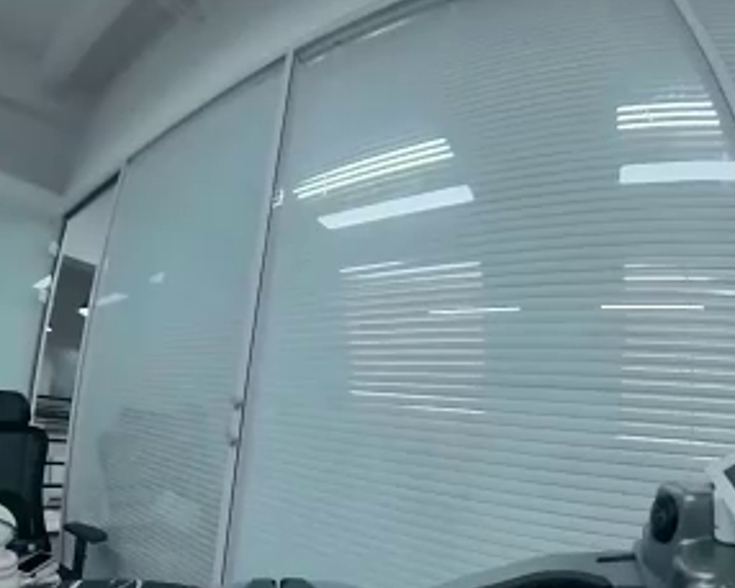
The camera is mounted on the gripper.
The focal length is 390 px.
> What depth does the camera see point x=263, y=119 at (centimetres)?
127.9 cm.
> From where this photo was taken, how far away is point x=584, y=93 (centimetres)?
80.6 cm.
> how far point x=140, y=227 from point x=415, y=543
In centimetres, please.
156.8 cm.
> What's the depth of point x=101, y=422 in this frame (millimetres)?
1205 mm.
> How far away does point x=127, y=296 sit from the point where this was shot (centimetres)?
137.3 cm.
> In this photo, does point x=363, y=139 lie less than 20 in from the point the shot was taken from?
No.
